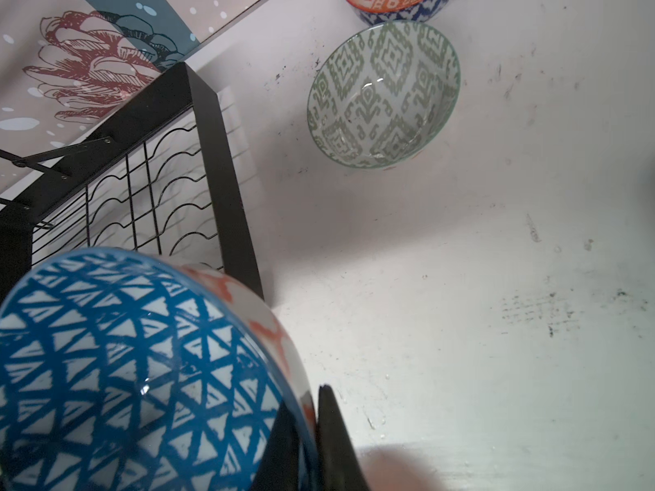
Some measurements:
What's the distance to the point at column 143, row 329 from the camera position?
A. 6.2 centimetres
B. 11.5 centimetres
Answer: B. 11.5 centimetres
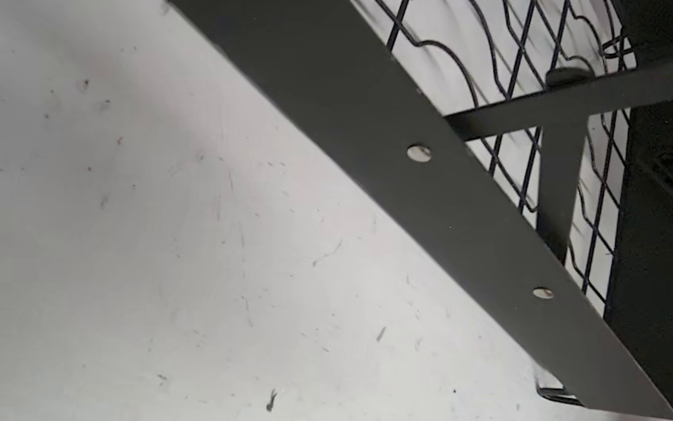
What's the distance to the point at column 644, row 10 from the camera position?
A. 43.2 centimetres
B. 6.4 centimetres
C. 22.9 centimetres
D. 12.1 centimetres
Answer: A. 43.2 centimetres
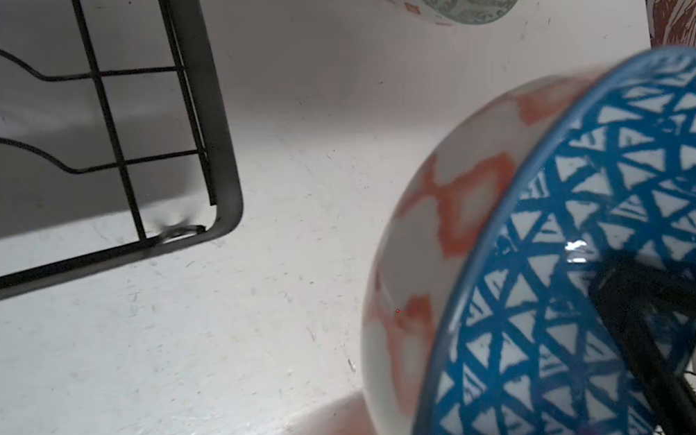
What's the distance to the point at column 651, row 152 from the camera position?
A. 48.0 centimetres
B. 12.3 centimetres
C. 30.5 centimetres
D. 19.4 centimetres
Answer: B. 12.3 centimetres
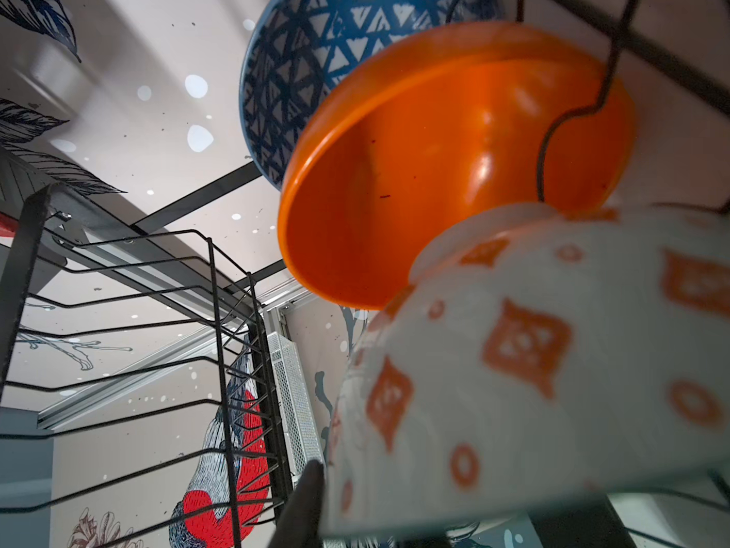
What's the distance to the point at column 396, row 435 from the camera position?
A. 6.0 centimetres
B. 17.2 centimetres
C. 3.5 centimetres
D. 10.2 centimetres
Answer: A. 6.0 centimetres
